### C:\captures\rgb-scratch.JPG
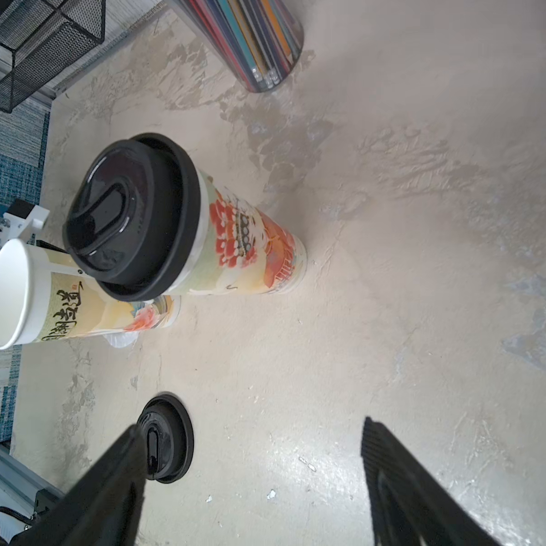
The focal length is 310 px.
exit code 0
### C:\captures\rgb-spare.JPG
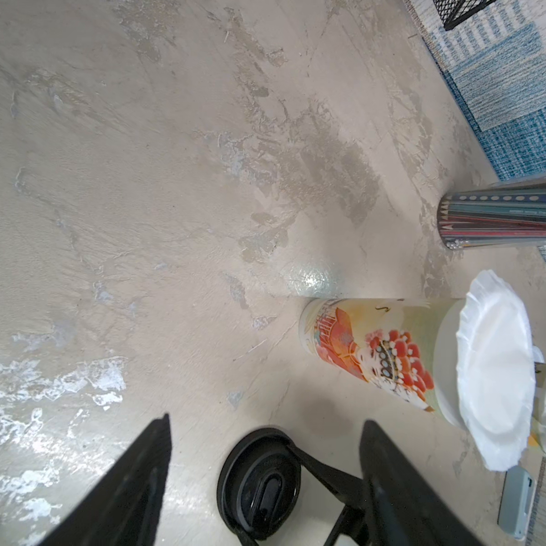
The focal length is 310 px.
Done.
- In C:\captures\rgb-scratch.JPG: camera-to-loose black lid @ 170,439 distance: 34.4 cm
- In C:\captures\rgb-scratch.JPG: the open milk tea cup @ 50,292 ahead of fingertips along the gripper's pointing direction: 15.6 cm
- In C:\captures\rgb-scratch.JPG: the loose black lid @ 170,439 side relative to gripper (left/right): Left
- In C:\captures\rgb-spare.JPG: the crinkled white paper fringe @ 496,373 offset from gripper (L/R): Right by 14.4 cm
